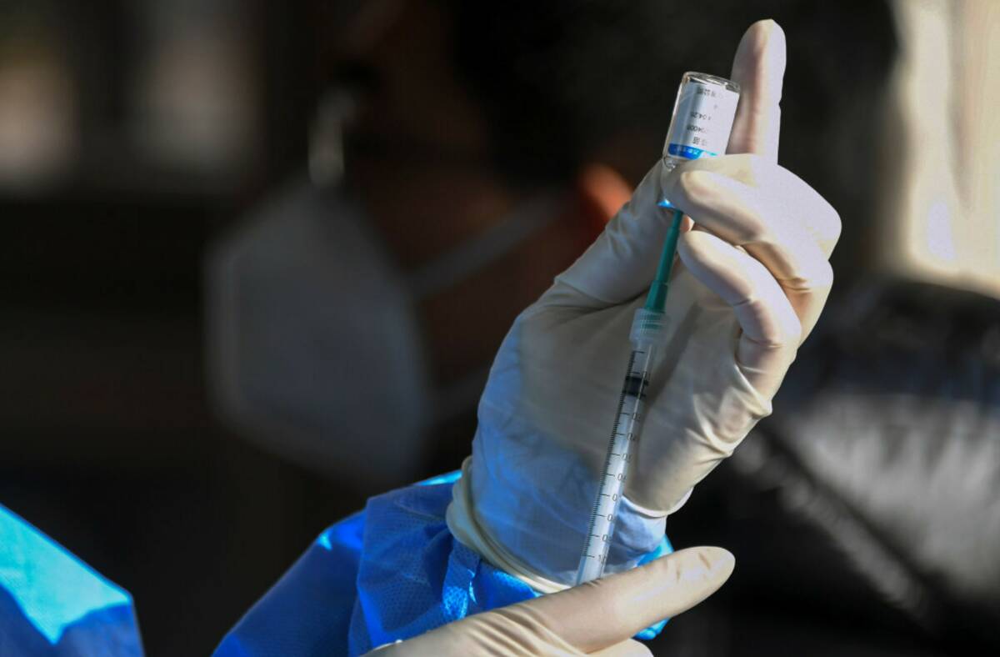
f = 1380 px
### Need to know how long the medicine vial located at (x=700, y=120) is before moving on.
3.5 centimetres

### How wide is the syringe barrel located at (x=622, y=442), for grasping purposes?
0.7 centimetres

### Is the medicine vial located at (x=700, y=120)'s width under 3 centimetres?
yes

